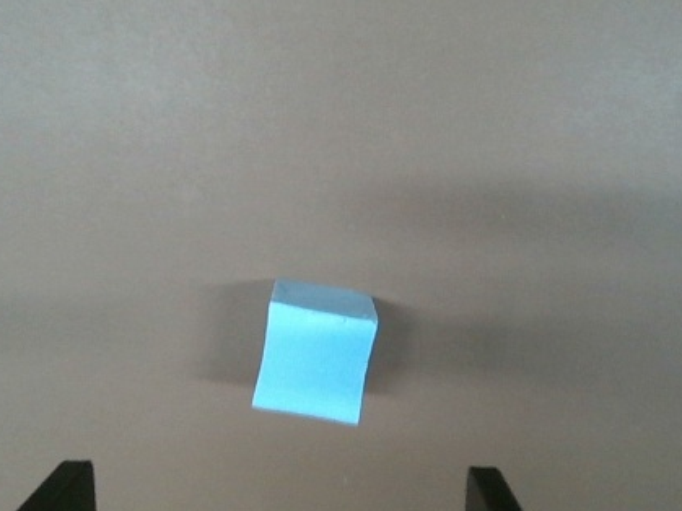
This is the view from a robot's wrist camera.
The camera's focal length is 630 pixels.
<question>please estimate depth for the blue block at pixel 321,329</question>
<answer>Around 331 mm</answer>
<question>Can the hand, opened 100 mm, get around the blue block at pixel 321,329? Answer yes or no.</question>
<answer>Yes</answer>
